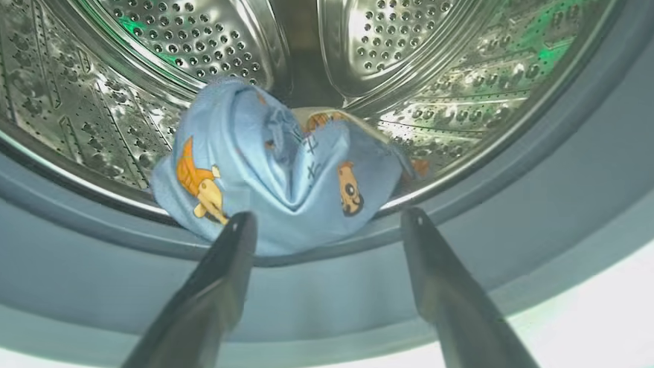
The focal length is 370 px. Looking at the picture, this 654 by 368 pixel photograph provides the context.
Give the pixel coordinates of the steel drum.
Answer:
(176,7)

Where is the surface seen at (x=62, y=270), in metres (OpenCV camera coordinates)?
(-0.102, 0.033, 0.146)

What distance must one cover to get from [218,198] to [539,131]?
151mm

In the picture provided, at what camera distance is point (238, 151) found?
0.15 metres

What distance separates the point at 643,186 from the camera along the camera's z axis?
117 millimetres

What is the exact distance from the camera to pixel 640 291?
0.15 metres

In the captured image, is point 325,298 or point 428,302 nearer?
point 428,302

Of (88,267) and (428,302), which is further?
(88,267)

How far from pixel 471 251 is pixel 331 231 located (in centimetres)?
6.3

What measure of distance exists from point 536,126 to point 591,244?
0.06 m

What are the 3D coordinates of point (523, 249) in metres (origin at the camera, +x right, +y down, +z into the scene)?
(0.080, 0.027, 0.148)

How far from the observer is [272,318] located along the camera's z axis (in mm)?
171

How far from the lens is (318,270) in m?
0.18

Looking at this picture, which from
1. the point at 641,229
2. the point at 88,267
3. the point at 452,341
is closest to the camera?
the point at 452,341

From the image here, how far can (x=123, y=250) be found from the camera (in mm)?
170

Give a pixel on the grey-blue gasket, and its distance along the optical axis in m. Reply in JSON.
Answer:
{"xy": [13, 244], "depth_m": 0.137}

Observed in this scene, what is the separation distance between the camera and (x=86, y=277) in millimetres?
151

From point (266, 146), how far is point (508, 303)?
4.59 inches

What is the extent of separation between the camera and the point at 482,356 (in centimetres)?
6.4
